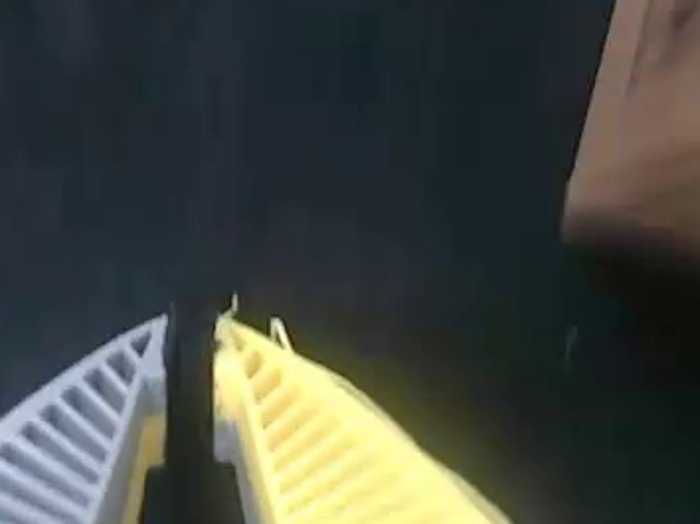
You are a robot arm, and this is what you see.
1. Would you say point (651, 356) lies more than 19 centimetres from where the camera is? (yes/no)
No
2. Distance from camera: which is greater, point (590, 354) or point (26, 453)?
Point (590, 354)
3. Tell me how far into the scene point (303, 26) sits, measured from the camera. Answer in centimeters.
14.7 centimetres
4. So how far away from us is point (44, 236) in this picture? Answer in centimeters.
13.6 centimetres
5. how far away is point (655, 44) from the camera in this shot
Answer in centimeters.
13.6 centimetres
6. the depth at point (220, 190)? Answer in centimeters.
14.1 centimetres
